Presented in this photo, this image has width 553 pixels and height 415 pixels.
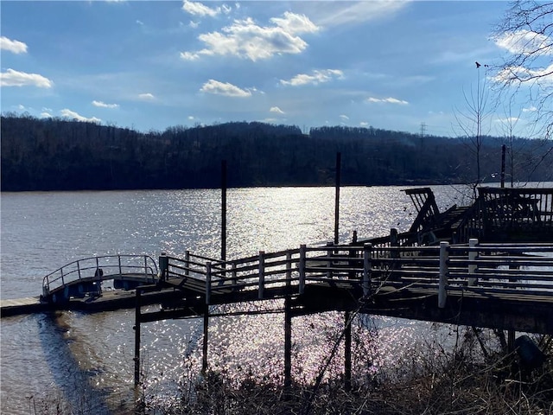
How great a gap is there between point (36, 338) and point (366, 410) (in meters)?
18.7

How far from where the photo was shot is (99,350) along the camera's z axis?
68.4ft

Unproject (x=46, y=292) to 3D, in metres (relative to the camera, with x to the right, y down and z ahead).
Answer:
(-12.09, 4.47, 26.25)

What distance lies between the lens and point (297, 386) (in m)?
11.7

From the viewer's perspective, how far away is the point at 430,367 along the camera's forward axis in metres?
11.6

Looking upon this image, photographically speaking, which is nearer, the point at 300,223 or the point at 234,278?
the point at 234,278

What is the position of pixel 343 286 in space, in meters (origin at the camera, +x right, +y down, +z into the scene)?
(1.54, 1.82, 11.48)

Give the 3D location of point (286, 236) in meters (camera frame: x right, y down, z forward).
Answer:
(1.24, 3.60, 62.16)

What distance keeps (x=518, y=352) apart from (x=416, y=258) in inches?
158

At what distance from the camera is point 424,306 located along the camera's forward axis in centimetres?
982

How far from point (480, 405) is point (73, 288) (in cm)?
2325

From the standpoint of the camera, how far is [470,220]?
16.1 meters

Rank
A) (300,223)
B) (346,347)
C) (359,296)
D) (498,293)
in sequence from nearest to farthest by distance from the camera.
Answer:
(498,293)
(359,296)
(346,347)
(300,223)

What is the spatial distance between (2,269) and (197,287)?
28.5 metres

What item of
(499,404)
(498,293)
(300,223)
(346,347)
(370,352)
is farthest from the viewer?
(300,223)

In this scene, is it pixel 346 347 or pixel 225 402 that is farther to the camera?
pixel 346 347

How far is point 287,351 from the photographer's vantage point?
13062 mm

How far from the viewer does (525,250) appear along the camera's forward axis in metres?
8.70

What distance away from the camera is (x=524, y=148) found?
9125 millimetres

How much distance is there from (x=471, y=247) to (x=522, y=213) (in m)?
8.11

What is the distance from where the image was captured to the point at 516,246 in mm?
8891

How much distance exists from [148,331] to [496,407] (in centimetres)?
1801
